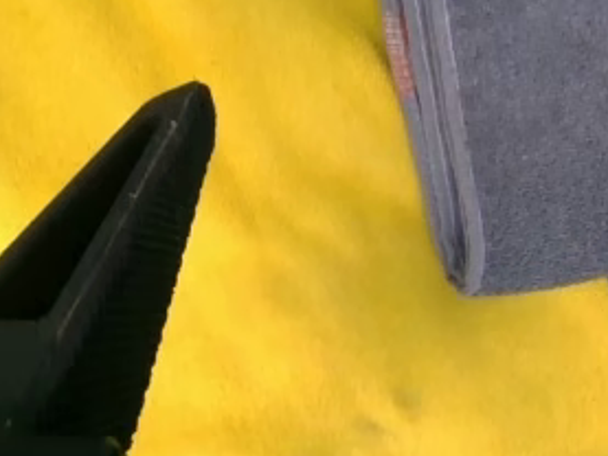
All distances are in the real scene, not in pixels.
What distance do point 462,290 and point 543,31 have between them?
0.101m

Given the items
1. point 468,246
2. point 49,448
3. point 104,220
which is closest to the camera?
point 49,448

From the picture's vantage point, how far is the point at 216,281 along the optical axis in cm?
26.3

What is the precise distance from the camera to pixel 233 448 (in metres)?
0.264

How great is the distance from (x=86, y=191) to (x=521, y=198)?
0.186 meters

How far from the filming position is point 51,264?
0.309ft

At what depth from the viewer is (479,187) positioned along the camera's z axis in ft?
0.819

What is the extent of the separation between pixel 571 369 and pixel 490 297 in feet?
0.145

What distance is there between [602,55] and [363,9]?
9.2cm

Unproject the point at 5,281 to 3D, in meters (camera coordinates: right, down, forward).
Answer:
(-0.035, 0.006, 0.090)

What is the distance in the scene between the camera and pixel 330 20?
0.849 ft

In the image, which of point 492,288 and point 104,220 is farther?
point 492,288

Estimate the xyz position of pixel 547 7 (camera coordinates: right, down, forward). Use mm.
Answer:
(91, -82, 251)

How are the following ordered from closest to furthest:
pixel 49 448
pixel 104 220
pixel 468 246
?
pixel 49 448 → pixel 104 220 → pixel 468 246

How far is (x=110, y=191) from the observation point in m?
0.104

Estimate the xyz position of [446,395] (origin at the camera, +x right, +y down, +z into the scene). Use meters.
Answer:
(0.055, 0.064, 0.268)

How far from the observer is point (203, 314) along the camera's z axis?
10.36 inches

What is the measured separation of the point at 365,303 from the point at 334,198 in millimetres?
41

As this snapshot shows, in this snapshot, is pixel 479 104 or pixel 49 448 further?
pixel 479 104

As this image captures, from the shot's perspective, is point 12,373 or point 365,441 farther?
point 365,441

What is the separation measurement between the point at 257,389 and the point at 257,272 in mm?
42

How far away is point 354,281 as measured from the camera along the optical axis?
0.265 m

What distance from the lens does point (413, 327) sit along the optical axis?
0.874ft
